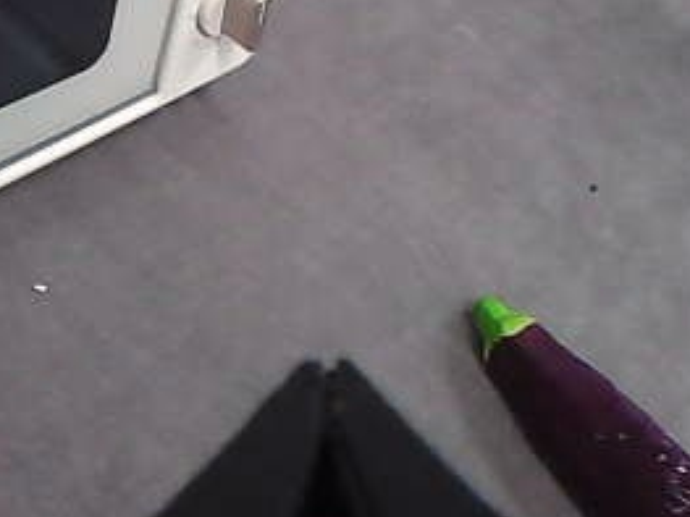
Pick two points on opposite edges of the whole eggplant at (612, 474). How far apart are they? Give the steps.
Physical size ≈ 4.8 cm
Opposite edges: (575, 506), (668, 430)
Size in the image = √((668 - 575)² + (506 - 430)²) = 120 px
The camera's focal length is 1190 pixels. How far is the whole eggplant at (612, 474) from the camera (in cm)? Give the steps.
Distance from the camera = focal length · physical size / size in the image = 1190 · 4.8 / 120 = 47.6 cm
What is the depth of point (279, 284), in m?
0.52
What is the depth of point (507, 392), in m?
0.50
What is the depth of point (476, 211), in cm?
58.3
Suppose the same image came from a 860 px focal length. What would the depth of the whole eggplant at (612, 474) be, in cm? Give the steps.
Distance from the camera = focal length · physical size / size in the image = 860 · 4.8 / 120 = 34.4 cm
